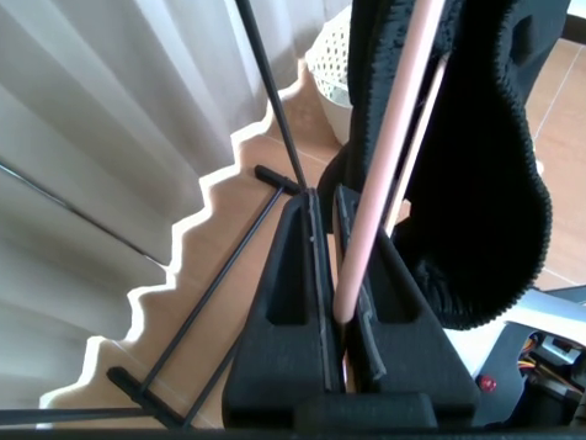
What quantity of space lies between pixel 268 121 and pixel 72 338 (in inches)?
37.16

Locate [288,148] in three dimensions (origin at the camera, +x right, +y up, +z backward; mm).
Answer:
(-12, 187, -1058)

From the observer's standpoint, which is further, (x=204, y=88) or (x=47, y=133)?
(x=204, y=88)

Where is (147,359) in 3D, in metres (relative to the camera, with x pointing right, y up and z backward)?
(-0.443, -0.422, -1.216)

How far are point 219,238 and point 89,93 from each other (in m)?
0.63

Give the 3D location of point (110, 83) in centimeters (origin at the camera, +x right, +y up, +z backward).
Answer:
(-40.0, 29.9, -87.8)

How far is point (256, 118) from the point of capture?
1.42 m

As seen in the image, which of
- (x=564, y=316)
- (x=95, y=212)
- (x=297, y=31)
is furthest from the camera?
(x=297, y=31)

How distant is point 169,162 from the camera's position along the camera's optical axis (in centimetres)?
114.3

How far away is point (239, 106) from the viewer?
1.30 m

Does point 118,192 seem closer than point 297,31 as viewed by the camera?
Yes

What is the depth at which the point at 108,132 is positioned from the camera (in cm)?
92.8

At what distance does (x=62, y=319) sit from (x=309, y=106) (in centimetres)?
106.1

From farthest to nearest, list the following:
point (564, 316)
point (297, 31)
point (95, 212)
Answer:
point (297, 31) > point (95, 212) > point (564, 316)

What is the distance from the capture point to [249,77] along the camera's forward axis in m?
1.27

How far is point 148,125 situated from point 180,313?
58.2cm

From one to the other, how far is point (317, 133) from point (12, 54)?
945mm

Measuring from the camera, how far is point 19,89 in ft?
2.39

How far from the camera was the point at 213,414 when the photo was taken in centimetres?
109.9

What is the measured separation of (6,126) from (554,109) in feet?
4.92

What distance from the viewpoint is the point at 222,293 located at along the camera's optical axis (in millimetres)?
1255

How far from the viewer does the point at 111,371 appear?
3.952 ft

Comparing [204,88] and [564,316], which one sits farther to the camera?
[204,88]
